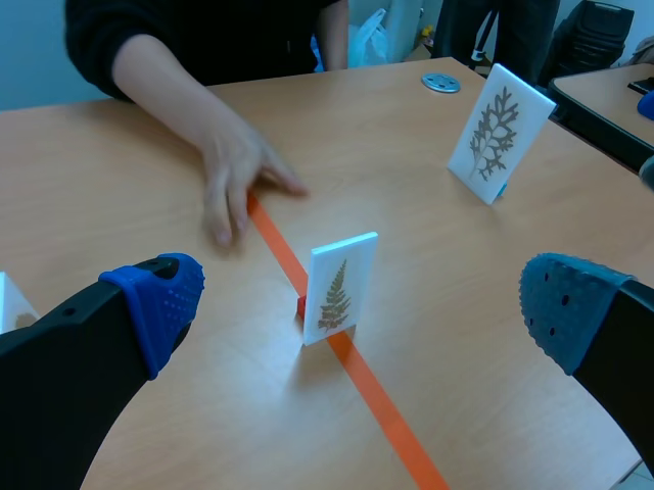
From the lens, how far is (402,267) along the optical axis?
0.43 m

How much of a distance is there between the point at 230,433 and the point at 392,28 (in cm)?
202.5

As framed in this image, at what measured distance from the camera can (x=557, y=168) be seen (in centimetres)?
59.9

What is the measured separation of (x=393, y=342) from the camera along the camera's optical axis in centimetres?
36.6

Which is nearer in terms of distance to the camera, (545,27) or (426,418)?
(426,418)

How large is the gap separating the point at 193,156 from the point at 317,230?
0.19m

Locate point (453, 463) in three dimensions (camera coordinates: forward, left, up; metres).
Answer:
(0.303, -0.093, -0.160)

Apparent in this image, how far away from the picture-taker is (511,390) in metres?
0.35

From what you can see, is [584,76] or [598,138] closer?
[598,138]

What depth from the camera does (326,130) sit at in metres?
0.58

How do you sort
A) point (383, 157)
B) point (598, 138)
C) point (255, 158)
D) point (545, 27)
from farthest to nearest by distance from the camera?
point (545, 27)
point (598, 138)
point (383, 157)
point (255, 158)

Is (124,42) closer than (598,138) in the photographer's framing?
Yes

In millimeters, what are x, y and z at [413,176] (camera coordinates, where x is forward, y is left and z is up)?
(537, -110, 104)

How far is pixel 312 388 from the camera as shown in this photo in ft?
1.07

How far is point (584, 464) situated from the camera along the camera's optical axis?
31.5 cm

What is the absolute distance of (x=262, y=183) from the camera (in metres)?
0.48

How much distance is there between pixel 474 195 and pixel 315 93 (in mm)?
306

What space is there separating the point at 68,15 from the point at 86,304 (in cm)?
56.5

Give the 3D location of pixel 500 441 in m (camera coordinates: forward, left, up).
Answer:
(0.318, -0.135, -0.151)

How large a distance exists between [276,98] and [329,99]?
0.09 meters

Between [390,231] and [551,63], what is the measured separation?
1820 millimetres

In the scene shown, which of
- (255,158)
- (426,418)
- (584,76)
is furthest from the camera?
(584,76)

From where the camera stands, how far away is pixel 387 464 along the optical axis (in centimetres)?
29.6
